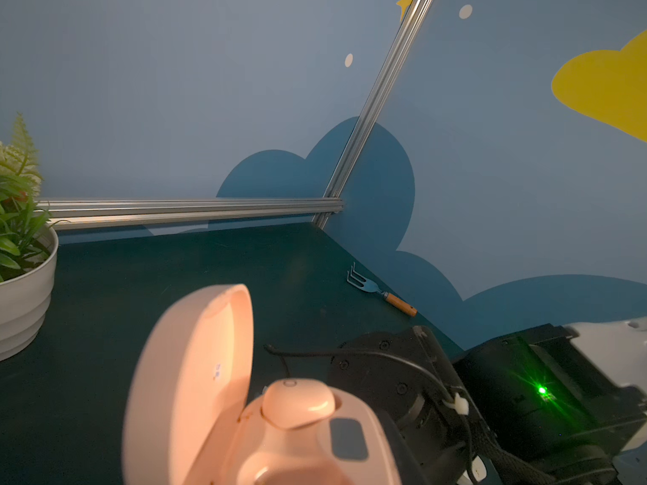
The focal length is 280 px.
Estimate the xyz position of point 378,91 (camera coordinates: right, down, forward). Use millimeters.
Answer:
(138, -361, 791)

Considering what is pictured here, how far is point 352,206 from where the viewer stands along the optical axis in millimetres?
900

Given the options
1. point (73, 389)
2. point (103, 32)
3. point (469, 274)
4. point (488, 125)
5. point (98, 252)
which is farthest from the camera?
point (469, 274)

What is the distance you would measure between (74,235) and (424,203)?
75.3 centimetres

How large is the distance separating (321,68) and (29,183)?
1.781 ft

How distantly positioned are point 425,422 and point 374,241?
75.3cm

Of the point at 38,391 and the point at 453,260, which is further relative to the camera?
the point at 453,260

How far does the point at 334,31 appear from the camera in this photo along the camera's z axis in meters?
0.603

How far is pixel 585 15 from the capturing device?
601 millimetres

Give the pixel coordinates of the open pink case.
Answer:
(190, 382)

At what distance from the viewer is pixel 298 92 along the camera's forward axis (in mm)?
617

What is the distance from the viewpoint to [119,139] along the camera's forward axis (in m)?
0.408

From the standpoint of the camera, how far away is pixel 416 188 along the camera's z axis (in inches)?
31.14

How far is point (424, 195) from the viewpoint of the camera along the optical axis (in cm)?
78.2

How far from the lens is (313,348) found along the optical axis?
0.481 metres

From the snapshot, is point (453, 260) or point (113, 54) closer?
point (113, 54)

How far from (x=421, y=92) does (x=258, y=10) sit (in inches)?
17.44

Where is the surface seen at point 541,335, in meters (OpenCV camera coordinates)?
(0.149, 0.060, 0.205)
